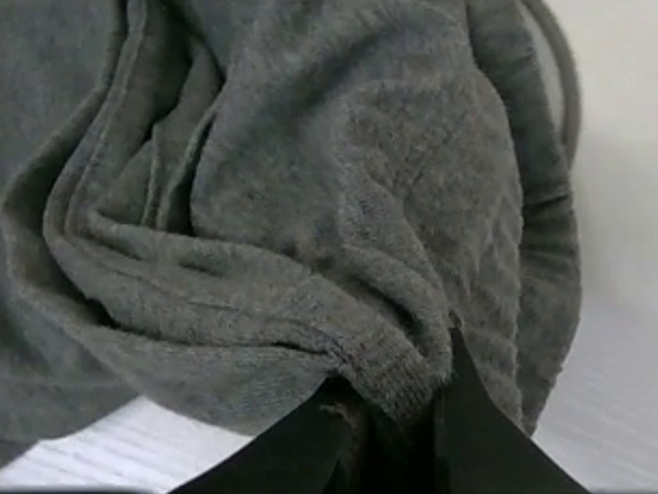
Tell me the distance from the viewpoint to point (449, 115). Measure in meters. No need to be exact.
approximately 0.16 meters
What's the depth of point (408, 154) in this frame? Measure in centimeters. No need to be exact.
approximately 15 centimeters
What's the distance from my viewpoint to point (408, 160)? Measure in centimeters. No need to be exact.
approximately 15 centimeters
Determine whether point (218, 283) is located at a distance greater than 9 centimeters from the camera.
yes
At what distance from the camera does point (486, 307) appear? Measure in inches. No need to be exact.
approximately 6 inches
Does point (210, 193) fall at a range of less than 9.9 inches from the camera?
yes
